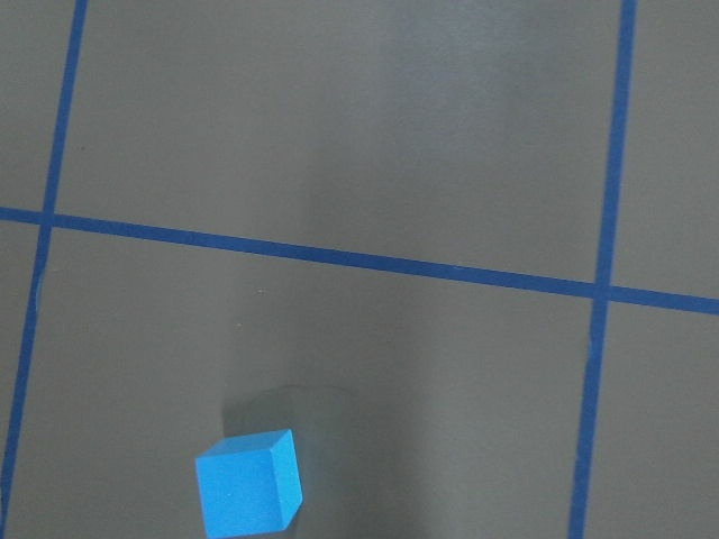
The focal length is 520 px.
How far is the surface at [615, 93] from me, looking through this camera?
35.5 centimeters
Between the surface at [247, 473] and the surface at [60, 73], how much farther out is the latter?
8.2 centimeters
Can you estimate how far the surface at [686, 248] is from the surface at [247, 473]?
32.0 centimeters
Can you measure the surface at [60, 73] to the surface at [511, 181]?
35.2 centimeters
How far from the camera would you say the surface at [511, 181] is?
36.0 centimeters
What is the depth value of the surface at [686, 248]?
34.5 centimeters
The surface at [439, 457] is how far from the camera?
35.5 centimeters
